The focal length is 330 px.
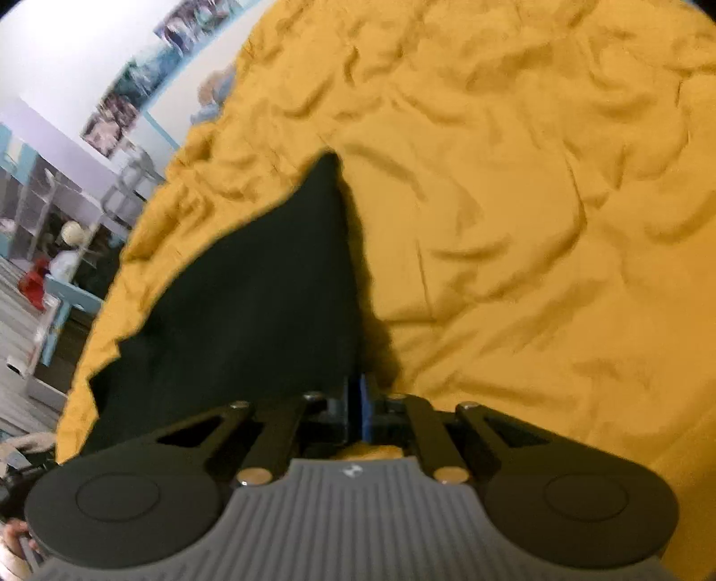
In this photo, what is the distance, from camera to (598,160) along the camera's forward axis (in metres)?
0.15

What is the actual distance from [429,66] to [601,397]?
33.4 centimetres

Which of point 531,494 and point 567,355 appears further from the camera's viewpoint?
point 567,355

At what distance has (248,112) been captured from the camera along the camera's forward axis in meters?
0.52

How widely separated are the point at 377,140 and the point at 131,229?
181.9cm

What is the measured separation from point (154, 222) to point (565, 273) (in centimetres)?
84.9

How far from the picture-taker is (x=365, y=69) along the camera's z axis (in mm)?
377

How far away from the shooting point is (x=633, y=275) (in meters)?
0.11

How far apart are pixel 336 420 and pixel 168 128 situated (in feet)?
6.75

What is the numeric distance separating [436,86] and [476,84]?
52mm

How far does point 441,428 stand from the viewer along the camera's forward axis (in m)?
0.08

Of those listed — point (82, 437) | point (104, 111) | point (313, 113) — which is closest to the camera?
point (313, 113)

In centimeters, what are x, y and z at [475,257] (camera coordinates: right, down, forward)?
(7.2, -2.6, 19.0)

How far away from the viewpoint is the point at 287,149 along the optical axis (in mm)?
463

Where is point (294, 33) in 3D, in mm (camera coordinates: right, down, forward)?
(-140, -632, 593)

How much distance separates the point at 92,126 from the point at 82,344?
1736 mm

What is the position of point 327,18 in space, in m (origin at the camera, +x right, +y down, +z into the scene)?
(-0.051, -0.546, 0.473)

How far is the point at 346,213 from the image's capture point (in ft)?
1.00

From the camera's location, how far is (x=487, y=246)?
18.4 centimetres

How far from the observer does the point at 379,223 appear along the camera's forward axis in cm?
26.3

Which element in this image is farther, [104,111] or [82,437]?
[104,111]

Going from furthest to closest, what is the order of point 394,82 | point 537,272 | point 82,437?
point 82,437
point 394,82
point 537,272

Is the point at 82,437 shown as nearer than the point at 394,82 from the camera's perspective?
No
